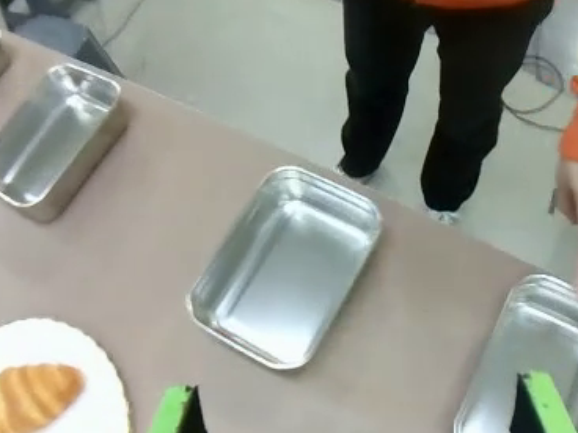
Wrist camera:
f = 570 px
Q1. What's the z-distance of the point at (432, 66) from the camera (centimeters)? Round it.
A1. It's 183 cm away.

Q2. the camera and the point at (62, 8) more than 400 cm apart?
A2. No

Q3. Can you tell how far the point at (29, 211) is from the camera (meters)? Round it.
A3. Around 0.59 m.

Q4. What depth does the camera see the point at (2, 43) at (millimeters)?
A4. About 725 mm from the camera.

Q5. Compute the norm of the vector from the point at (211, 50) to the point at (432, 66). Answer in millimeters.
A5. Approximately 780 mm.

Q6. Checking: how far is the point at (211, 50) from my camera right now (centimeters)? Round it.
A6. I'd estimate 197 cm.

